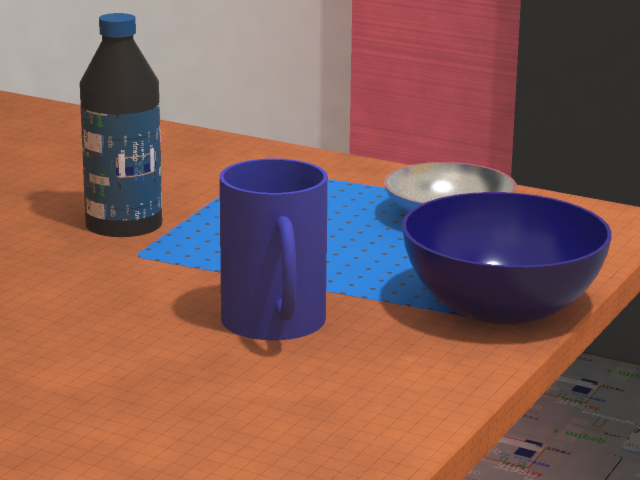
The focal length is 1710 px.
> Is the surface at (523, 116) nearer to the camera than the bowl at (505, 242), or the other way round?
bowl at (505, 242)
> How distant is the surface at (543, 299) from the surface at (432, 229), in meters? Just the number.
0.14
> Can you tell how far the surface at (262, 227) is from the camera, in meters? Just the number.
1.23
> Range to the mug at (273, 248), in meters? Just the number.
1.23
